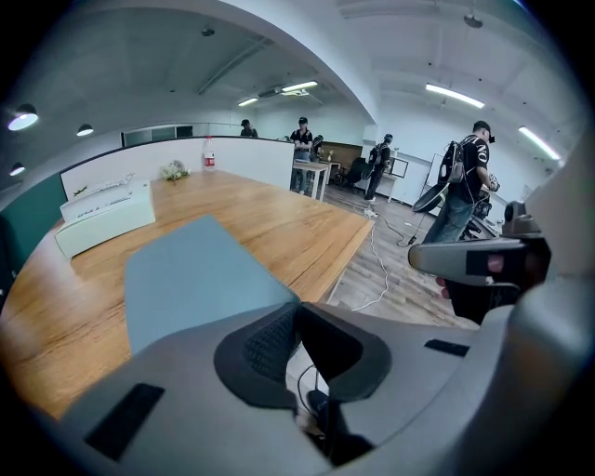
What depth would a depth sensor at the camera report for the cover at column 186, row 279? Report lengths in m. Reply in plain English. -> Roughly 0.12 m from the viewpoint.
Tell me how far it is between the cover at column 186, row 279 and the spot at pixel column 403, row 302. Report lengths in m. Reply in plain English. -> I'd say 1.44 m.
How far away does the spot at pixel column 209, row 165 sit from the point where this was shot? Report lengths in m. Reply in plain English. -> Looks like 0.74 m.
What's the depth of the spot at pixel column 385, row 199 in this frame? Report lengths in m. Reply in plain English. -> The camera is 3.74 m from the spot at pixel column 385, row 199.
